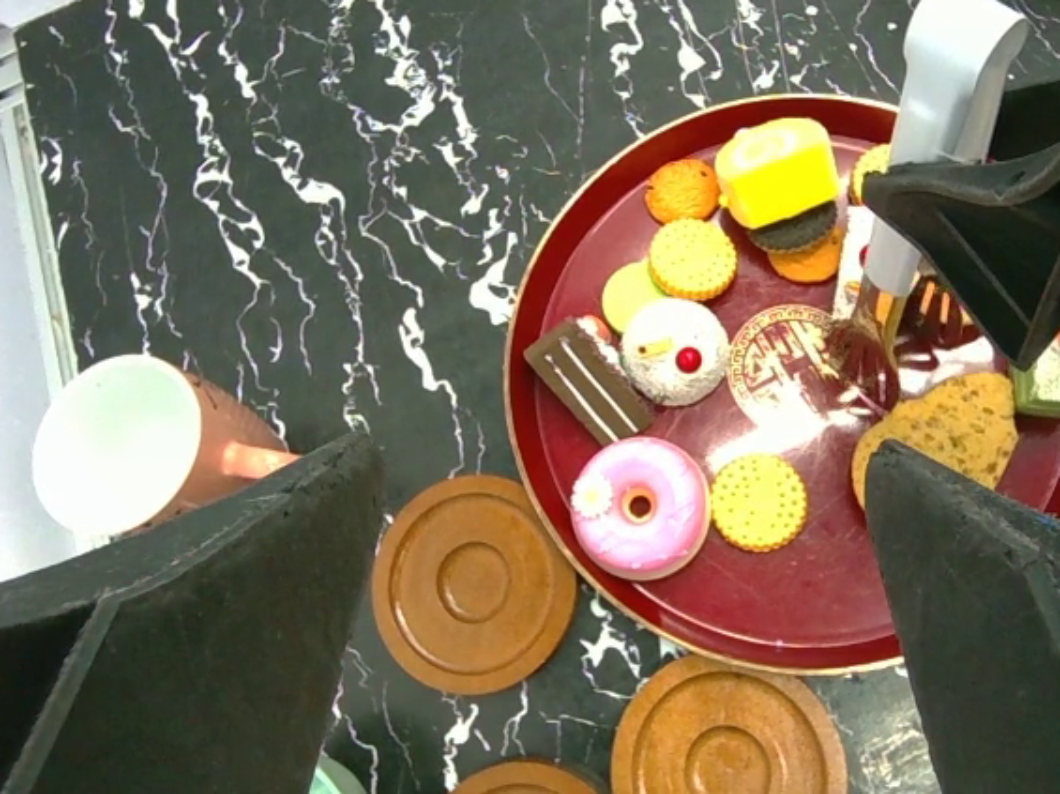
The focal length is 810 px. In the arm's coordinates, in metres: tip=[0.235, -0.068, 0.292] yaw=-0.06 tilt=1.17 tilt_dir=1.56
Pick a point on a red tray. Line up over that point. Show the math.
Red tray: at (779, 610)
Going straight down, the gripper lands at: (688, 536)
Error right in the image ~ 0.043 m
Error up in the image ~ -0.035 m
Image right, in the arm's axes = (cos(yaw), sin(yaw)) = (cos(-0.06), sin(-0.06)) = (0.998, -0.060)
Image up, in the arm's axes = (-sin(yaw), cos(yaw)) = (0.060, 0.998)
Move = error right * image right + error up * image up = 0.043 * (0.998, -0.060) + (-0.035) * (0.060, 0.998) = (0.041, -0.038) m
Target = tip + move = (0.235, -0.068) + (0.041, -0.038) = (0.276, -0.106) m
Distance to move = sqrt(0.041**2 + (-0.038)**2) = 0.056 m
Lined up before the move (within 0.02 m)? 0.056 >= 0.02, so no
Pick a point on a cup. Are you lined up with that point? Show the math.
Cup: at (154, 445)
Going straight down, the gripper lands at: (688, 536)
Error right in the image ~ -0.237 m
Error up in the image ~ 0.037 m
Image right, in the arm's axes = (cos(yaw), sin(yaw)) = (cos(-0.06), sin(-0.06)) = (0.998, -0.060)
Image up, in the arm's axes = (-sin(yaw), cos(yaw)) = (0.060, 0.998)
Move = error right * image right + error up * image up = -0.237 * (0.998, -0.060) + 0.037 * (0.060, 0.998) = (-0.234, 0.051) m
Target = tip + move = (0.235, -0.068) + (-0.234, 0.051) = (0.001, -0.017) m
Distance to move = sqrt((-0.234)**2 + 0.051**2) = 0.239 m
Lined up (within 0.02 m)? 0.239 >= 0.02, so no
